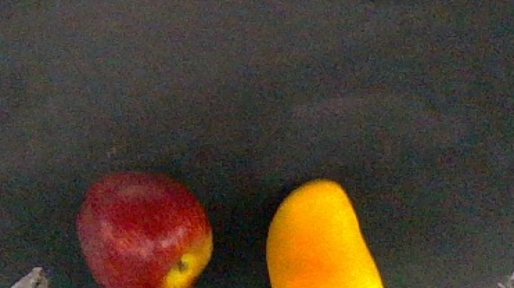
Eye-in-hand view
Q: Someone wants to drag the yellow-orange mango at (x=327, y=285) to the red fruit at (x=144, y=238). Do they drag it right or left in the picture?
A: left
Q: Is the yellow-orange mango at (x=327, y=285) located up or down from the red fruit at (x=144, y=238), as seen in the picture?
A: down
